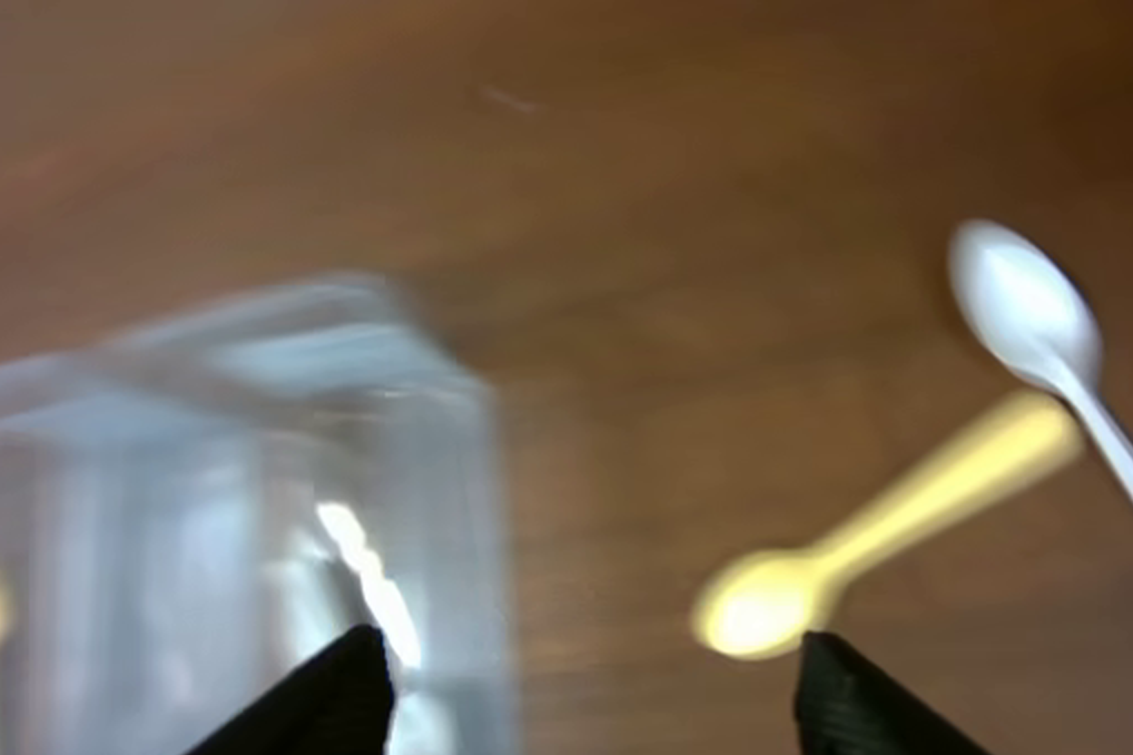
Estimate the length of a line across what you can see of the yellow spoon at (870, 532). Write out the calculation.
True span ≈ 16.1 cm
Edges: (706, 643), (1059, 406)
Span in the image = sqrt((1059 - 706)^2 + (643 - 406)^2) = 425 px
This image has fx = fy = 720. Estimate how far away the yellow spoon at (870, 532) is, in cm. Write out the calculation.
Depth = focal length * true span / span in the image = 720 * 16.1 / 425 = 27.3 cm
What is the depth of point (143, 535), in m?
0.373
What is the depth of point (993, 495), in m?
0.269
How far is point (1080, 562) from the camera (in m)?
0.257
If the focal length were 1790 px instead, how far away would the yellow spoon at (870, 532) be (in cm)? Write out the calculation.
Depth = focal length * true span / span in the image = 1790 * 16.1 / 425 = 67.8 cm
